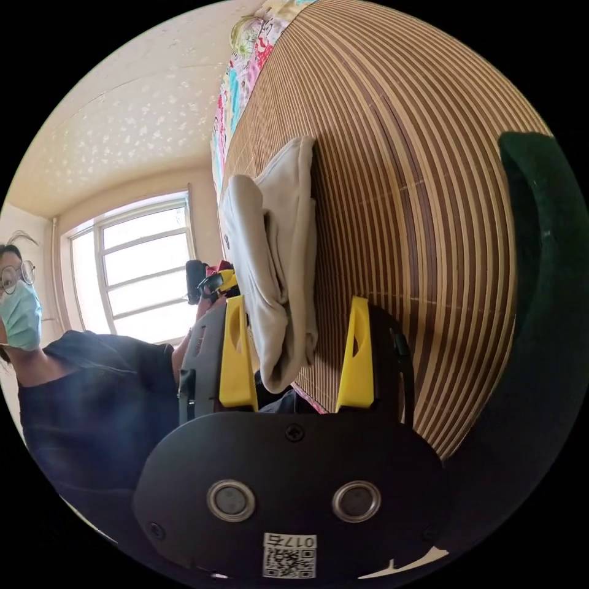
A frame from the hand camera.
Checking: how far is pixel (x=156, y=264) from pixel (x=160, y=324)? In centimetres, please. ~82 cm.
Tell me how far into the scene pixel (x=208, y=227) sits, measured from the camera. In centimetres, please. ~182 cm.
What depth would a depth sensor at the camera report for pixel (x=186, y=186)? In centimetres, please. ~160 cm.
How far is pixel (x=183, y=323) beyond pixel (x=194, y=216) as seen from the camera? In centimetres, please. ~34 cm.
